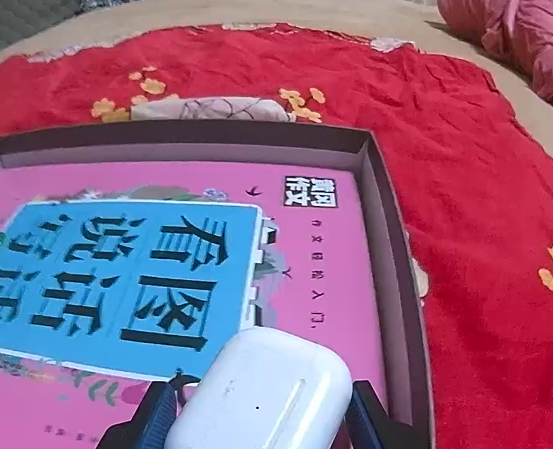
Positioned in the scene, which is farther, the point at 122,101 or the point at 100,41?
the point at 100,41

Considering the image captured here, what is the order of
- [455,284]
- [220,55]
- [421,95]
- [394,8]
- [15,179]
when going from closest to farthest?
[455,284] < [15,179] < [421,95] < [220,55] < [394,8]

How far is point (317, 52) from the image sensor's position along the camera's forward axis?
46.8 cm

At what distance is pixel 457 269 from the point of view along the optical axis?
0.614ft

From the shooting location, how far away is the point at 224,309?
0.531 feet

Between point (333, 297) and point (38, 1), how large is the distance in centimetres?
125.8

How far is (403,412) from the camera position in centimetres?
11.3

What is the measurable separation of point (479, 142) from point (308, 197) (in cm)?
20.5

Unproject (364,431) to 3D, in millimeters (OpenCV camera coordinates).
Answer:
(23, 53, 86)

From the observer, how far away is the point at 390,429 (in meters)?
0.082

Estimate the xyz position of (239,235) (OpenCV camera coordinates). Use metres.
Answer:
(-0.019, 0.006, 0.200)

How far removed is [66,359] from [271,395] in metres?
0.098

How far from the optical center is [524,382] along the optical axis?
0.142 m

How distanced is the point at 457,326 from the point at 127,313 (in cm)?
15.4

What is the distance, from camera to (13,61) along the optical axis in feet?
1.709

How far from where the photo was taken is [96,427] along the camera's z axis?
0.115 meters

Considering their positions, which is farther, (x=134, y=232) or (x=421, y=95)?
(x=421, y=95)

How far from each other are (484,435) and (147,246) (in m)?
0.185

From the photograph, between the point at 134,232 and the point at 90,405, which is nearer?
the point at 90,405

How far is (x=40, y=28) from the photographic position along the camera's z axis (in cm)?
89.1

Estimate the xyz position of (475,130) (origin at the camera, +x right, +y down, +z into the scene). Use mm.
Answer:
(195, -100, 335)

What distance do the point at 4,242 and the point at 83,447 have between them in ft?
0.490

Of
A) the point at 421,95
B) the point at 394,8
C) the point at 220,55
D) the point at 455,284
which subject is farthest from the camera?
the point at 394,8
